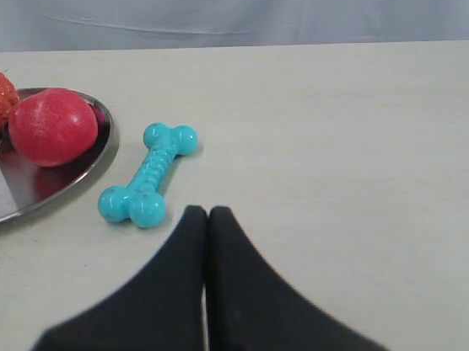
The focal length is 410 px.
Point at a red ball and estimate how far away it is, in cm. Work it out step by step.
Location: (51, 124)
Edges: (14, 146), (90, 108)
Apparent span = √((90 − 14)² + (146 − 108)²) = 85 px
Actual span ≈ 8.2 cm
Depth = focal length × actual span ÷ apparent span = 410 × 8.2 ÷ 85 = 39.6 cm
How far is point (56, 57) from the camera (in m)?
0.699
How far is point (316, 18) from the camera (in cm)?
101.6
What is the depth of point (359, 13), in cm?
101.0
